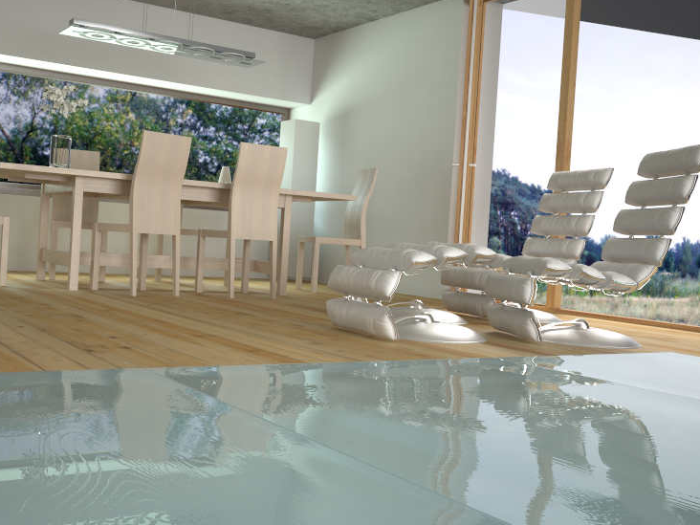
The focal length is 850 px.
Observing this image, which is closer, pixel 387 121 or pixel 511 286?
pixel 511 286

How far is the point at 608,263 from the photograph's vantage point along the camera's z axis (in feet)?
14.1

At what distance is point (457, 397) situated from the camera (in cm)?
236

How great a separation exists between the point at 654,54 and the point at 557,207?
115 cm

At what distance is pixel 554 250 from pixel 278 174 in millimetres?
1844

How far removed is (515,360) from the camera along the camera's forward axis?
3.28m

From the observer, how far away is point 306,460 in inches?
61.8

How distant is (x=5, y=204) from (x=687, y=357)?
17.8 ft

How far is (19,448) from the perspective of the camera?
1502 millimetres

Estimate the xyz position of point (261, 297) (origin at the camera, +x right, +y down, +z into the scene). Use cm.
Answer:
(-60, 24, 570)

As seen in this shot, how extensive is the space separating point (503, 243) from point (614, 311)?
15879 mm

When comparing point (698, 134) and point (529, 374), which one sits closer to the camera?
point (529, 374)

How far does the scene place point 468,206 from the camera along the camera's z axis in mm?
6827

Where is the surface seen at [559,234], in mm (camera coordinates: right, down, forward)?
(1340, -178, 5517)

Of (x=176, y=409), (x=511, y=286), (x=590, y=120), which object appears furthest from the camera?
(x=590, y=120)

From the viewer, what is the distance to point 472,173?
6905 mm

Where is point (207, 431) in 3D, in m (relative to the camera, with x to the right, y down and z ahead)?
(-0.29, 0.35, 1.74)

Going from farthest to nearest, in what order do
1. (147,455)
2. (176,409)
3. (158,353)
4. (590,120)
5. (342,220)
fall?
(342,220)
(590,120)
(158,353)
(176,409)
(147,455)

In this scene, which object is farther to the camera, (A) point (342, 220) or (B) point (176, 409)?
(A) point (342, 220)

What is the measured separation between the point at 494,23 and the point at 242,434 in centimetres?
594

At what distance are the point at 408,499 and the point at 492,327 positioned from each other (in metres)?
3.30

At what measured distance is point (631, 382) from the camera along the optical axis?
2.90 m

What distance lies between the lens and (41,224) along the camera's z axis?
6.00 metres
